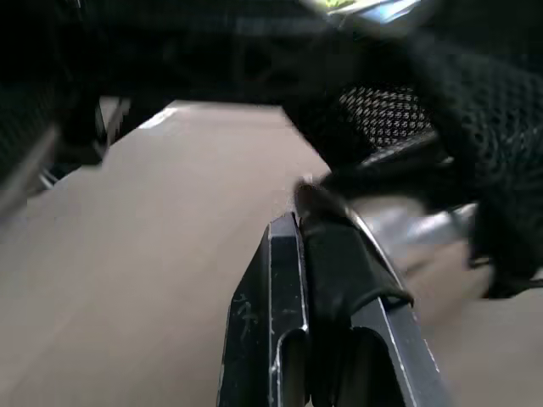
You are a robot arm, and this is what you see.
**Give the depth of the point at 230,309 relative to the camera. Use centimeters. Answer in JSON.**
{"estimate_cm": 6.1}

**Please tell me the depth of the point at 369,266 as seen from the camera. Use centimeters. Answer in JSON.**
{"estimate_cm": 6.3}

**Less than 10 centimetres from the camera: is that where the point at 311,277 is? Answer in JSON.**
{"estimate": true}

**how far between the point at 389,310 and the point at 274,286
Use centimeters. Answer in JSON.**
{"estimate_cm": 2.1}

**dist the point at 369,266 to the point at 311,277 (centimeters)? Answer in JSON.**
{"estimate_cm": 1.1}

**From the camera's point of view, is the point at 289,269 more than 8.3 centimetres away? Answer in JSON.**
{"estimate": false}

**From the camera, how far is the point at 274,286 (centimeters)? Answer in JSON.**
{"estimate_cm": 6.1}

